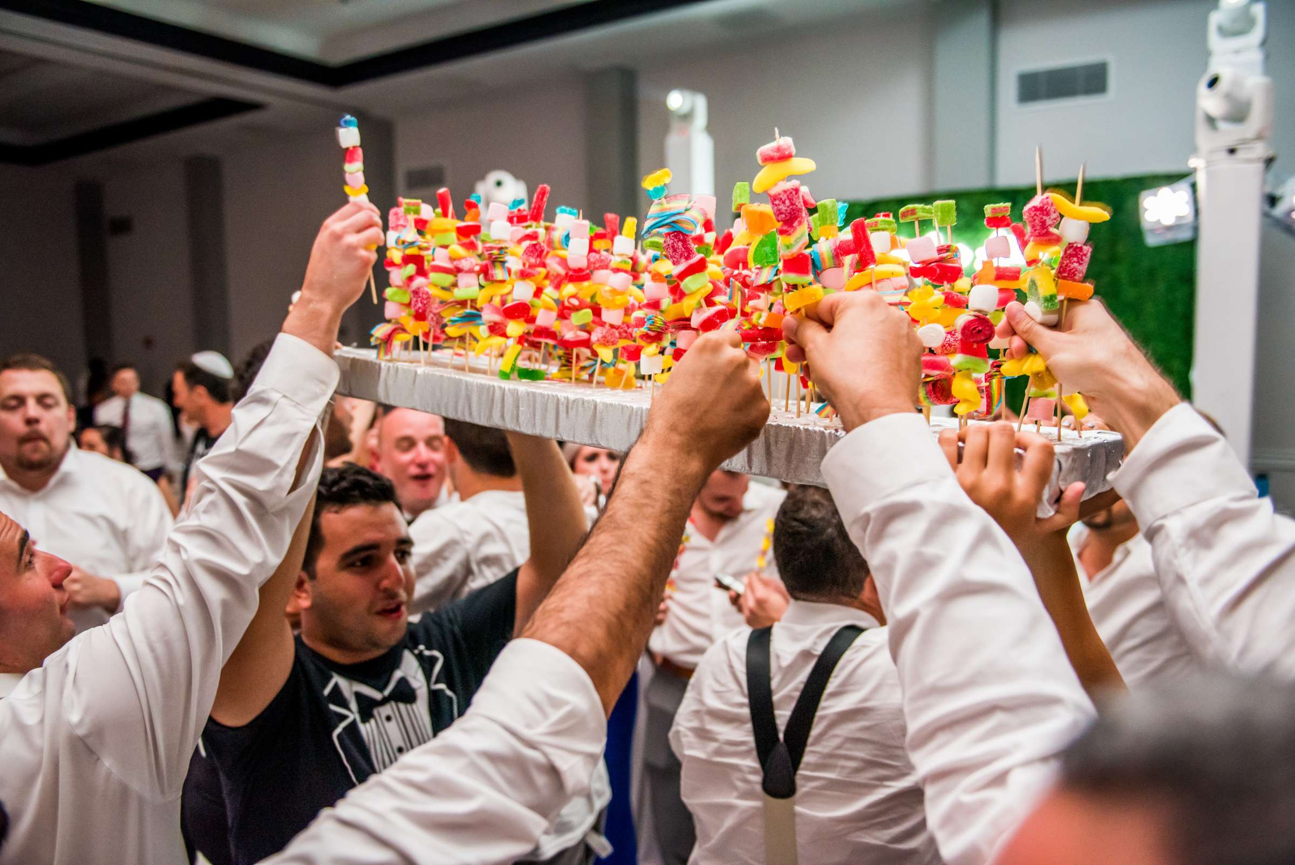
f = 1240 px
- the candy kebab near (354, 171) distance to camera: 137 cm
